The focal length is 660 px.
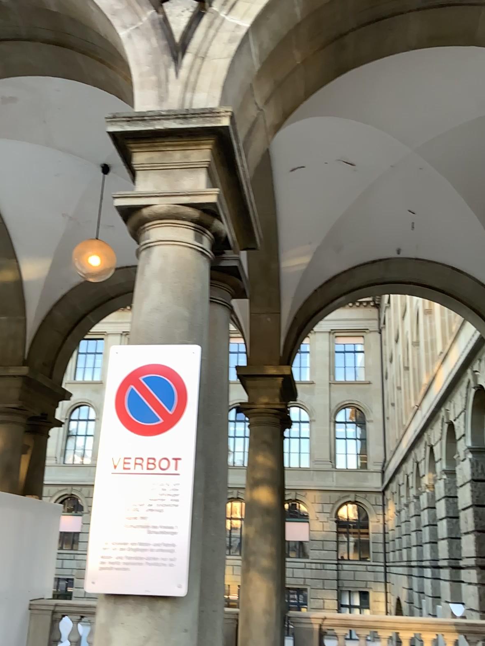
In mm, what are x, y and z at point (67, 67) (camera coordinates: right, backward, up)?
(-1236, -4699, 1800)

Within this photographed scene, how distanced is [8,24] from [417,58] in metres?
2.73

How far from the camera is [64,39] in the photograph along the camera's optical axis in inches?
172

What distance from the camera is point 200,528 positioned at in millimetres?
3232

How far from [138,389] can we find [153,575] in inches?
29.1

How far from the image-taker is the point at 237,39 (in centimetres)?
350

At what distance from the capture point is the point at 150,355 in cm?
283

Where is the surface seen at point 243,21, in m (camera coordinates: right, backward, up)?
(0.01, -3.50, 1.58)

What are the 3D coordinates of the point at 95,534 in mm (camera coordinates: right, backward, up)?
(-591, -2623, -851)

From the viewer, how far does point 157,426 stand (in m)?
2.71

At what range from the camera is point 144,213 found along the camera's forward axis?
3.10m

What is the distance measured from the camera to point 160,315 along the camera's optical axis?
9.72ft

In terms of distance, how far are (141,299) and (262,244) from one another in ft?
4.31

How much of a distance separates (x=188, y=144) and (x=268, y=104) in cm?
115

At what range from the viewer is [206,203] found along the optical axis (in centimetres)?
310

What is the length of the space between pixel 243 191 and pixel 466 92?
2000 millimetres

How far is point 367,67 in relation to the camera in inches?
181

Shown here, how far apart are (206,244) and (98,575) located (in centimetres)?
154
